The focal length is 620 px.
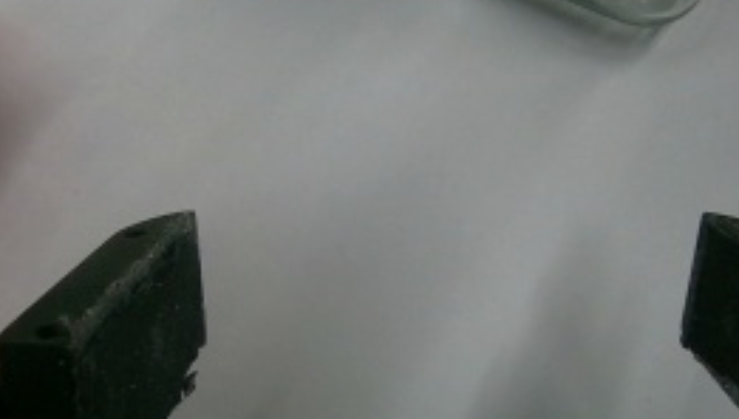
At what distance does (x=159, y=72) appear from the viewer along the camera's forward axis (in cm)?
17.8

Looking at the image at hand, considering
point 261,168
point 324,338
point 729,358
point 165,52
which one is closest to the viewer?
point 729,358

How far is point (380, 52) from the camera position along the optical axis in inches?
7.23

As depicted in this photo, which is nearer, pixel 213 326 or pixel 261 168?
pixel 213 326

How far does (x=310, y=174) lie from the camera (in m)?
0.159

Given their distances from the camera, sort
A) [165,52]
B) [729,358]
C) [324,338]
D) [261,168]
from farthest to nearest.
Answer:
1. [165,52]
2. [261,168]
3. [324,338]
4. [729,358]

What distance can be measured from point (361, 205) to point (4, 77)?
0.358 feet

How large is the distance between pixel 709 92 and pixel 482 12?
72mm

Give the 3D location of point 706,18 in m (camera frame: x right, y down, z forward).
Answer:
(0.111, -0.063, 0.197)

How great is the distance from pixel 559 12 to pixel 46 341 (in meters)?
0.179

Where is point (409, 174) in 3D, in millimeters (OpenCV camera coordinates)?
(10, -9, 160)

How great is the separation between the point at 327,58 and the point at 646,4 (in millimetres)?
109

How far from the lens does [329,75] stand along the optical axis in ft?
0.585

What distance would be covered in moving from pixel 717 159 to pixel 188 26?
0.158 metres

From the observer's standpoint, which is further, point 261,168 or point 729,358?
point 261,168

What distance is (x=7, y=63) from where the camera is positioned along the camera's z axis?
0.178m

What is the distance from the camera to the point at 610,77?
0.592 feet

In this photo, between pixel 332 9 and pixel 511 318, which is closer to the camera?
pixel 511 318

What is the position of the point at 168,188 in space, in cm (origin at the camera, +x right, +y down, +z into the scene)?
(-5.0, -0.5, 15.5)

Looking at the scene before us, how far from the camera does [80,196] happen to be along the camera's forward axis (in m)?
0.154

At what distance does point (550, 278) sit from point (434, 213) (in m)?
0.032

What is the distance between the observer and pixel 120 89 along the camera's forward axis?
174 millimetres

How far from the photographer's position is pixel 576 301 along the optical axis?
0.460 feet
